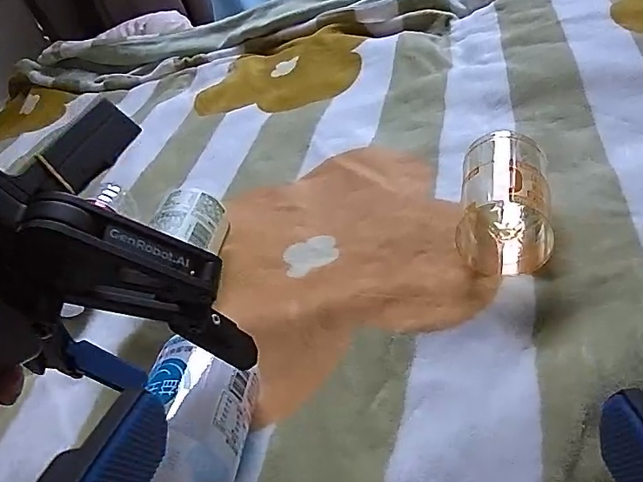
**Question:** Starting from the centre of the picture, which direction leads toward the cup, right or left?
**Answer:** Right.

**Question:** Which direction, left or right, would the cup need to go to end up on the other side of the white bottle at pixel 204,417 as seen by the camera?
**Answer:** Left.

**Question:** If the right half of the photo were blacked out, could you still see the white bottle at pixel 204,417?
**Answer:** Yes.

